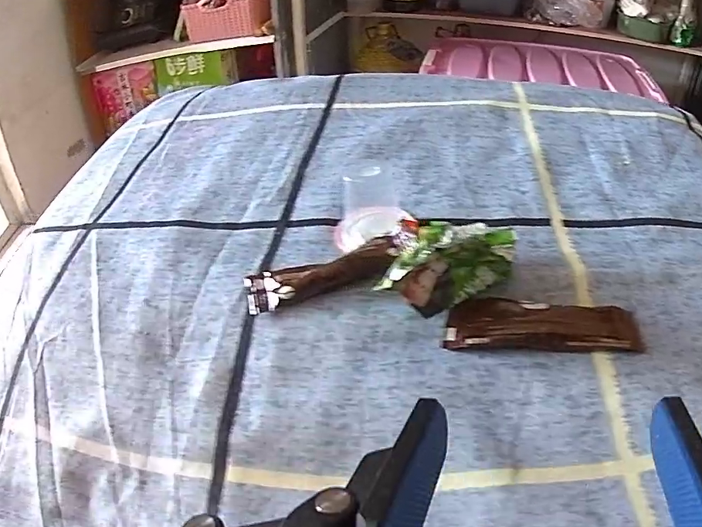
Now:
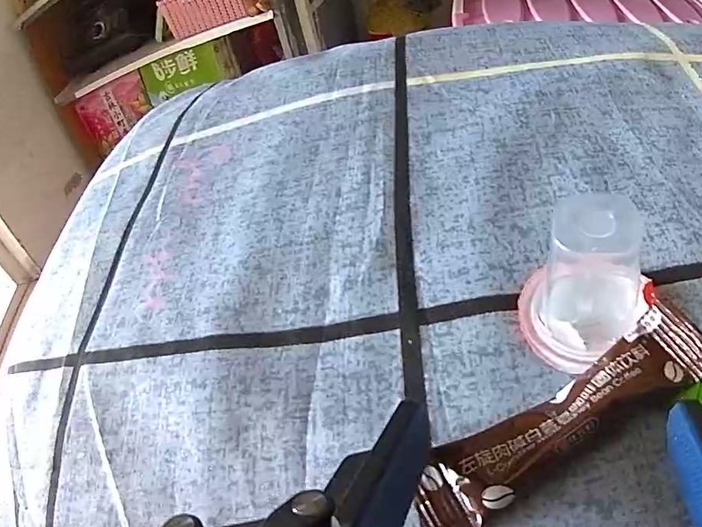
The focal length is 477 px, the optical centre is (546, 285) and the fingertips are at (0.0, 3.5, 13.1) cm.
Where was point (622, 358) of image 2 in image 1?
[371, 245]
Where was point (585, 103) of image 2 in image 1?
[434, 129]
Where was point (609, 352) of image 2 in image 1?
[367, 242]
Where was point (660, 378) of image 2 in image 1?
[386, 256]
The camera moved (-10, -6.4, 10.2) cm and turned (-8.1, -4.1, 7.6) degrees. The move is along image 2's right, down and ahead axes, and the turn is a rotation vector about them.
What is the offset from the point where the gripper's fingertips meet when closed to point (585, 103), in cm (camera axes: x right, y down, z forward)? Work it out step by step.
In image 1: (434, 129)
Lens distortion: too large to triangulate
Depth by eye ≈ 23.1 cm
Right of the camera ≈ 2.0 cm
Down from the camera ≈ -9.3 cm
From the fingertips = (right, down, depth) - fingertips = (2.0, -9.3, 23.1) - (0.0, 3.5, 13.1) = (2.0, -12.8, 10.0) cm
Is that point where the fingertips would close? no
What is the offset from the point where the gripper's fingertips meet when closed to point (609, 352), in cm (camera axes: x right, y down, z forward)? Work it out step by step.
In image 1: (367, 242)
Lens distortion: too large to triangulate
Depth by eye ≈ 13.8 cm
Right of the camera = (x - centre x) * depth / focal length = (609 - 546) * 13.8 / 477 = 1.8 cm
Down from the camera = (y - centre y) * depth / focal length = (352 - 285) * 13.8 / 477 = 1.9 cm
From the fingertips = (right, down, depth) - fingertips = (1.8, 1.9, 13.8) - (0.0, 3.5, 13.1) = (1.8, -1.6, 0.7) cm
Is that point where the fingertips would close? maybe
